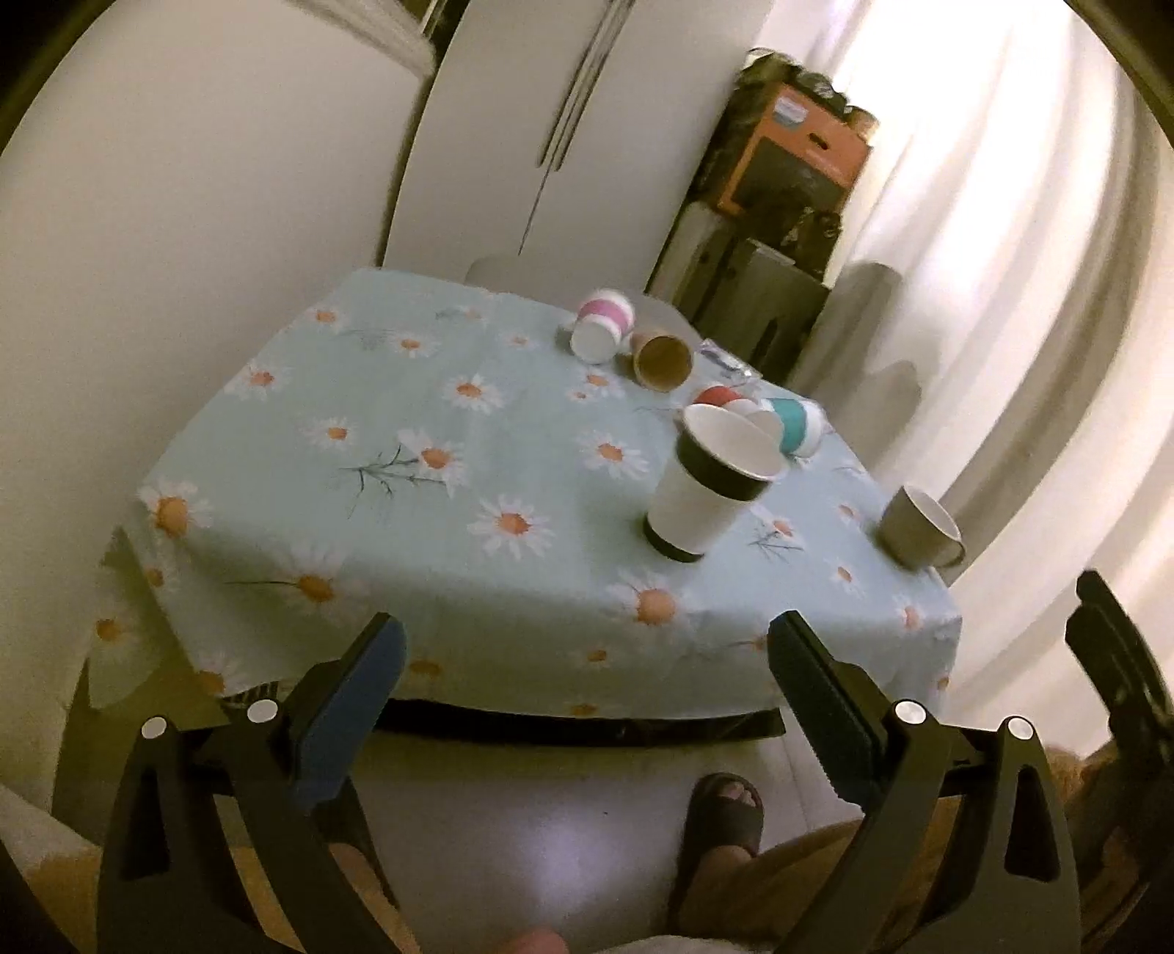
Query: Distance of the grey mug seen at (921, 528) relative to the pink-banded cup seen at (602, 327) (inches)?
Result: 16.7 in
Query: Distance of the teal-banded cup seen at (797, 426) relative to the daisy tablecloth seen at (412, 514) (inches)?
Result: 16.5 in
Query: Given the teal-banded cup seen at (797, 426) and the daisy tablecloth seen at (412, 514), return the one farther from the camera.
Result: the teal-banded cup
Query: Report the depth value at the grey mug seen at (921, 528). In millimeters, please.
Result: 397 mm
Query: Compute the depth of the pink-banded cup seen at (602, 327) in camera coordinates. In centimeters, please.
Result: 48.9 cm
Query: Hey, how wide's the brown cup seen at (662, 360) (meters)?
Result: 0.072 m
